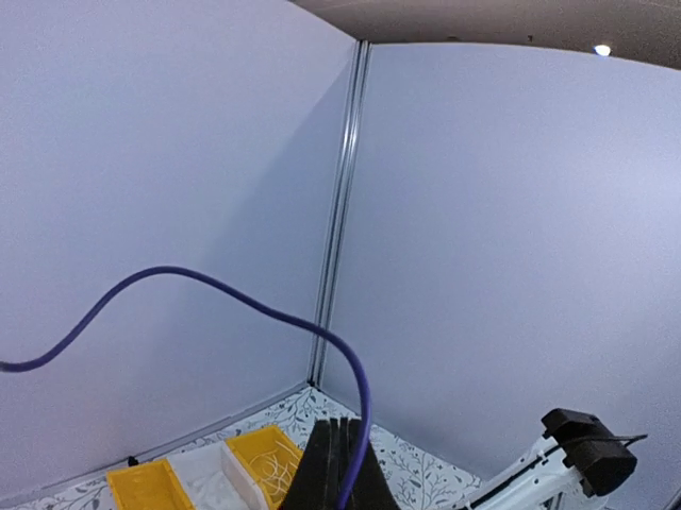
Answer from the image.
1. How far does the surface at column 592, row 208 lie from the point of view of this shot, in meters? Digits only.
0.558
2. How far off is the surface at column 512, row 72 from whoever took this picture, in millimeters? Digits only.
619
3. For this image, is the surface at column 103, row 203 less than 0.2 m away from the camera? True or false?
False.
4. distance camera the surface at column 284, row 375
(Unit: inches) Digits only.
36.8
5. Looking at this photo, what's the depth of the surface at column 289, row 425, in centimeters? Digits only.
79.7
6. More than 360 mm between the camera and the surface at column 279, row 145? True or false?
True.
